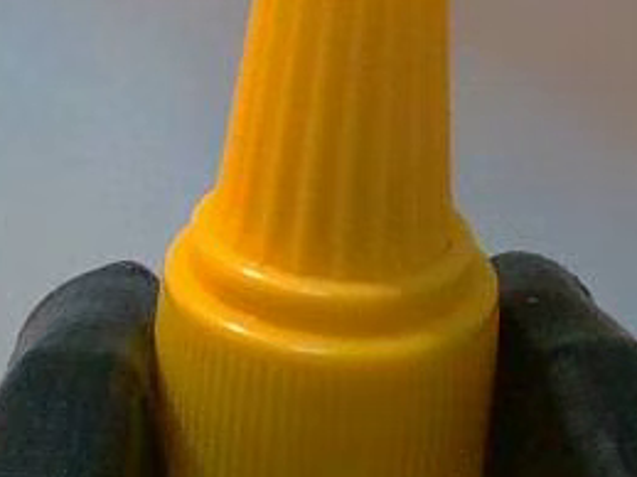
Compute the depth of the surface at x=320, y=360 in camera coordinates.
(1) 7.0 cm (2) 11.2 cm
1
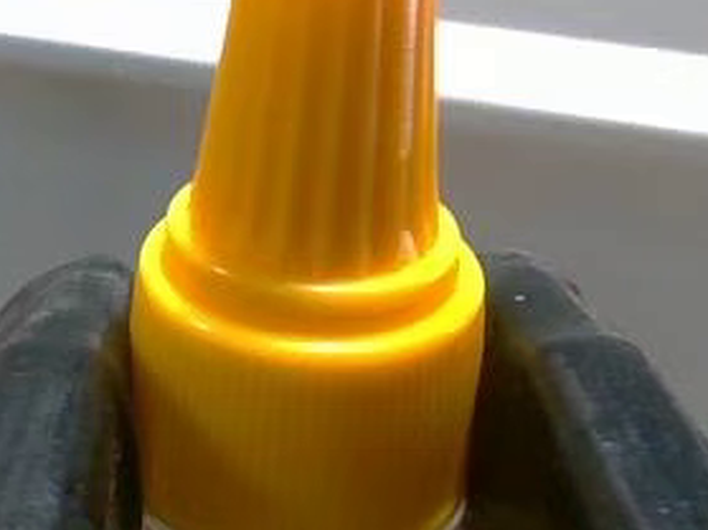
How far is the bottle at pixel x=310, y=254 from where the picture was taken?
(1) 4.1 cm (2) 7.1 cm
2
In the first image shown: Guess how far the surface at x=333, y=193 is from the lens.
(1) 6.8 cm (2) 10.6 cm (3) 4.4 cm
1
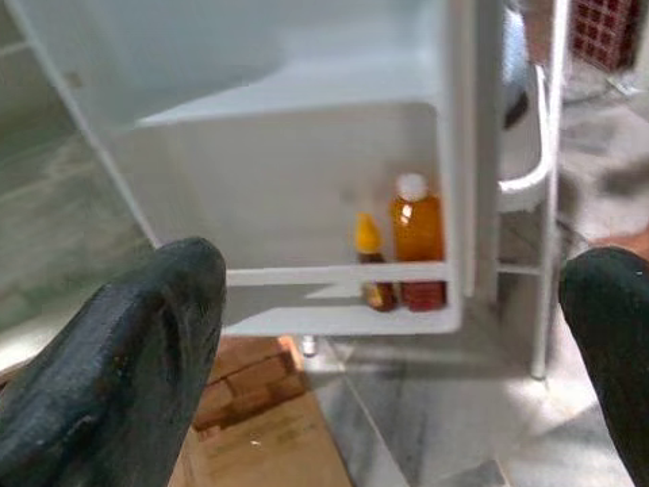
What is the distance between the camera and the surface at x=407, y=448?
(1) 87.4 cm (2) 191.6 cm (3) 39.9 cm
1
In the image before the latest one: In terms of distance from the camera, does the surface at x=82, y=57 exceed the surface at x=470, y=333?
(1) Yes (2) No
1
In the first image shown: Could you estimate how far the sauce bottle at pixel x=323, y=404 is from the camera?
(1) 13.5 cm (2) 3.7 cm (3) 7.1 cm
3
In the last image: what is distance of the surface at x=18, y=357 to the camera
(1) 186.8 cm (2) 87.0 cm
2
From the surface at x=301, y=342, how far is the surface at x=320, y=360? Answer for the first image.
0.2 cm.
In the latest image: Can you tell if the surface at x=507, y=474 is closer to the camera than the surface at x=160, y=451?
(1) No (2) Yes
1
